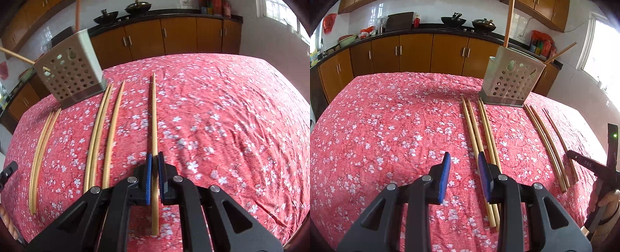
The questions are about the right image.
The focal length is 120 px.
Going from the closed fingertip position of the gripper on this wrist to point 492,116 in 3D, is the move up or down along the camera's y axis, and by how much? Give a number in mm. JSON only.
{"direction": "up", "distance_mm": 56}

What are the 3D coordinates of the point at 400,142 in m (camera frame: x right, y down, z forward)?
(-0.102, 0.025, 0.168)

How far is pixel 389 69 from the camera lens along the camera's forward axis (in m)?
1.107

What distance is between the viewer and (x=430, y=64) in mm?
1196

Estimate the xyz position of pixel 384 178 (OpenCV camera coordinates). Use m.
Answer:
(-0.107, 0.069, 0.123)

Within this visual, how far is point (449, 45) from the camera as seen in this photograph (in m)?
1.067

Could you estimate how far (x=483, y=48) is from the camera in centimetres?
113.0

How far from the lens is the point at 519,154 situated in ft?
0.641

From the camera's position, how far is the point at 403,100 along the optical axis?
0.783ft

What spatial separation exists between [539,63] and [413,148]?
0.310 metres

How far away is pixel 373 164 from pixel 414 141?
0.257ft

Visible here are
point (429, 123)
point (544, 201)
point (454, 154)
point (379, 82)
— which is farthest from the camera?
point (379, 82)

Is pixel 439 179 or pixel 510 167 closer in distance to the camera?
pixel 439 179

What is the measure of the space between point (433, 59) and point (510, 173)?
53.43 inches

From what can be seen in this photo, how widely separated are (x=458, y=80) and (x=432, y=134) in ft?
0.708

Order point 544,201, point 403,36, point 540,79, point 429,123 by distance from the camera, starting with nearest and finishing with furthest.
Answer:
point 544,201, point 429,123, point 403,36, point 540,79

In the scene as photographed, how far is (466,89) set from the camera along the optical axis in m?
0.319

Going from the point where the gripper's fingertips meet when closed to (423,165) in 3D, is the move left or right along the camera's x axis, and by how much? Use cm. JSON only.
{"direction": "left", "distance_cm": 5.6}

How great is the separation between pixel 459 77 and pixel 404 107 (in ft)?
0.689

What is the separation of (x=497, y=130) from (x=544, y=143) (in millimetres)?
122

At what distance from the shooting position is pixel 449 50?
1.107 metres

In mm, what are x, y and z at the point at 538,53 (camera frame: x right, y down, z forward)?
(1228, -1225, 1425)

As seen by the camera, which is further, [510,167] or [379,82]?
[379,82]

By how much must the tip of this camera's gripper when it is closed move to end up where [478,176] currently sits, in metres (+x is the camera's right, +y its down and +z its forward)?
(0.020, 0.035, 0.026)

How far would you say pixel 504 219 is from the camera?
4.4cm

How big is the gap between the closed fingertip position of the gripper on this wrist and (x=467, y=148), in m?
0.056

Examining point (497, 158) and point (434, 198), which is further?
point (497, 158)
